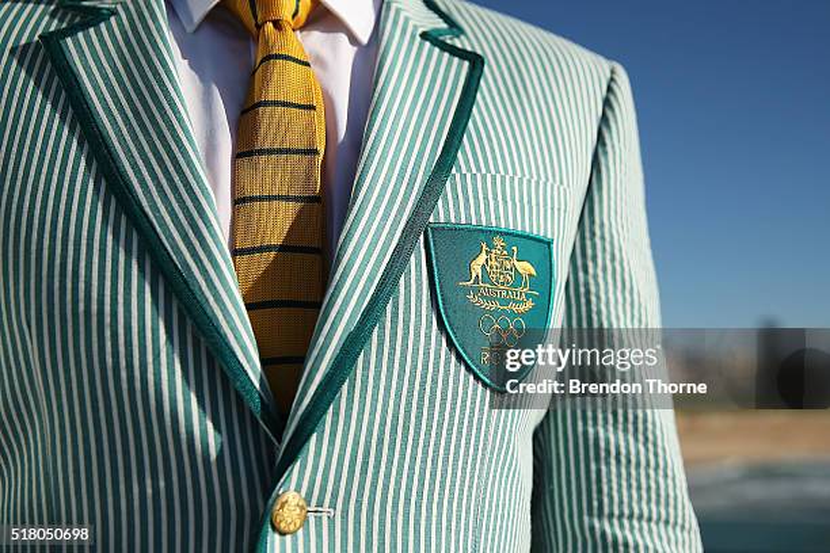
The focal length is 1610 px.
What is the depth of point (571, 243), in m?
1.075
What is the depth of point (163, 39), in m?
1.003
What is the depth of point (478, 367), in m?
0.996
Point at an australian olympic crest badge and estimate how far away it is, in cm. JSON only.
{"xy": [491, 293], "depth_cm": 101.4}
